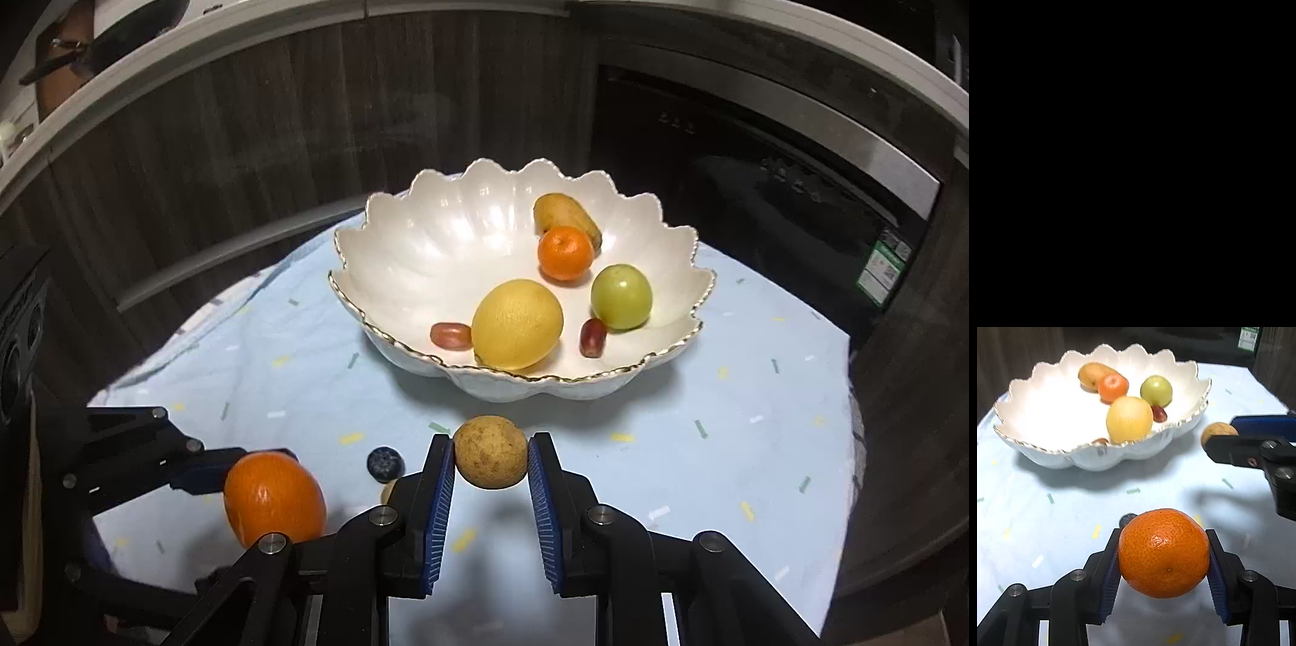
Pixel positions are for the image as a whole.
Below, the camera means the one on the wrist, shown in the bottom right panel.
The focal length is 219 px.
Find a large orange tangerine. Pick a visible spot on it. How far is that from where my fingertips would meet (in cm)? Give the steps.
Where the fingertips would meet: at (1163, 536), depth ≈ 13.1 cm
Large orange tangerine: at (1163, 553), depth ≈ 8.4 cm
Forward = object depth - fingertip depth = 8.4 - 13.1 = -4.7 cm
Right of the fingertips ≈ 0.0 cm
Down from the fingertips ≈ -0.5 cm
Straight-line distance = √(forward² + right² + down²) = √((-4.7)² + 0.0² + (-0.5)²) = 4.7 cm
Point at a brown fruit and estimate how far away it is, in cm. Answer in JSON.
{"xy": [1218, 430], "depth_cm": 13.8}
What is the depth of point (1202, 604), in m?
0.149
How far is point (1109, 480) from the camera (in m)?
0.228
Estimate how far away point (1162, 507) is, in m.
0.210
